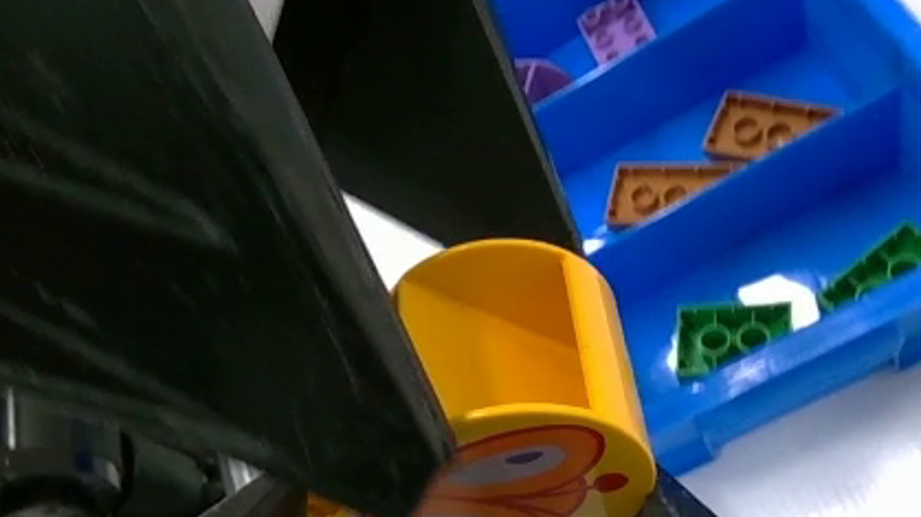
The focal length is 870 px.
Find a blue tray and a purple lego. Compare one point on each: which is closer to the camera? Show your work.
Blue tray: pixel (759, 3), depth ≈ 38.3 cm
Purple lego: pixel (612, 25), depth ≈ 44.7 cm
Comparison: 38.3 < 44.7
Answer: blue tray
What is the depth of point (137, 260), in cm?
9.0
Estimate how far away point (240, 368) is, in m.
0.094
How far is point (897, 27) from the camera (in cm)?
31.6
